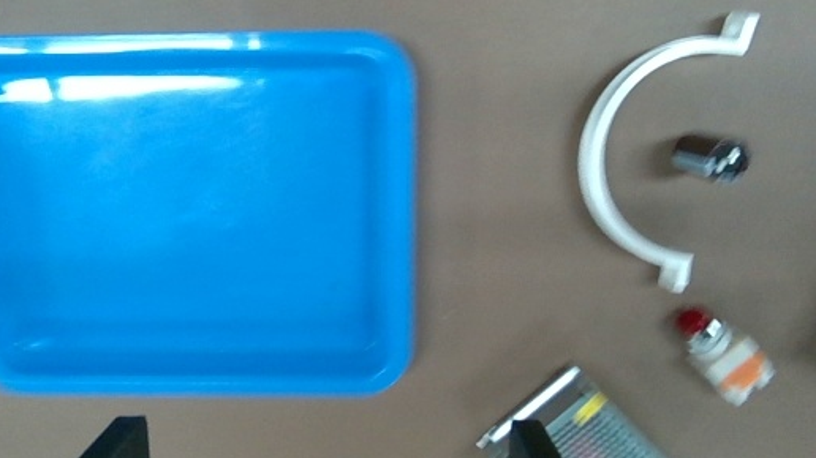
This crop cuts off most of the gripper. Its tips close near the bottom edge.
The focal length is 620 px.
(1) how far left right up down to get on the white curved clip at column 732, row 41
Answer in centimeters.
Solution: right 25.6; up 16.1
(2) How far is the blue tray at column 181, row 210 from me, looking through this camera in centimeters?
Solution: 46.2
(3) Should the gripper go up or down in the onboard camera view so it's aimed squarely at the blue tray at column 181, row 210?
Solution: up
